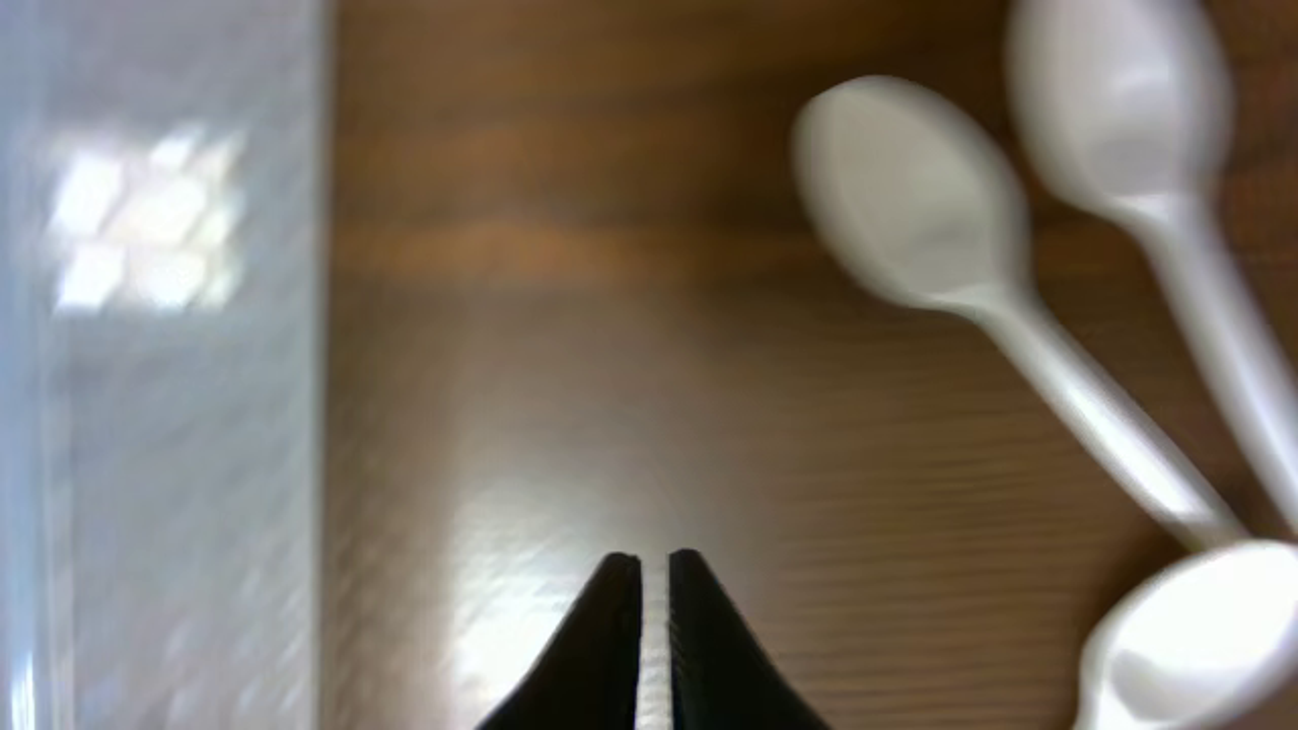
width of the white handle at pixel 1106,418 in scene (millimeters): 17
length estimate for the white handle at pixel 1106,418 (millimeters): 88
